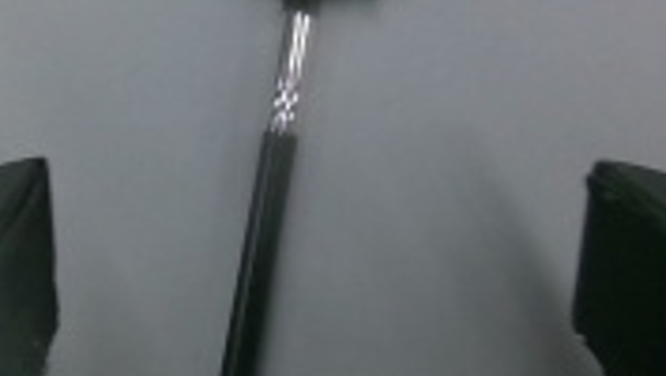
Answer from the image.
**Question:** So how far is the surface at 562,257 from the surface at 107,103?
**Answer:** Approximately 8.1 centimeters.

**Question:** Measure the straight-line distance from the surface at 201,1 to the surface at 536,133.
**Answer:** Approximately 6.1 centimeters.

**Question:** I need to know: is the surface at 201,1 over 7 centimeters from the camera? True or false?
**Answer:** True.

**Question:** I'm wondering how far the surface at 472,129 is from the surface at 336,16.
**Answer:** Approximately 3.0 centimeters.

